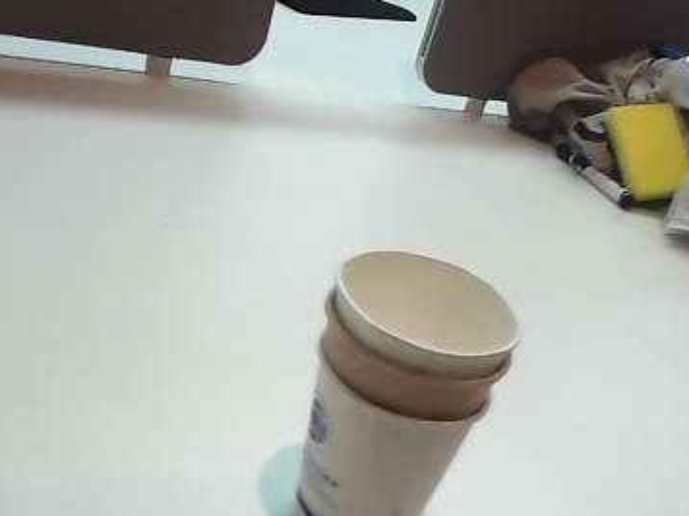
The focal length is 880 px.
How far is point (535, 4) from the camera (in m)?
1.004
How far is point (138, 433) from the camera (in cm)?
40.4
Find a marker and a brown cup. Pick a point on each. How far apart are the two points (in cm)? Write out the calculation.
Marker: at (568, 155), depth ≈ 100.8 cm
Brown cup: at (405, 391), depth ≈ 31.4 cm
Difference across the image ≈ 33.2 cm
Depth difference = 100.8 − 31.4 = 69.4 cm
Total distance = √(difference across the image² + depth difference²) = √(33.2² + 69.4²) = 76.9 cm
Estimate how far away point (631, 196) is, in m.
0.924
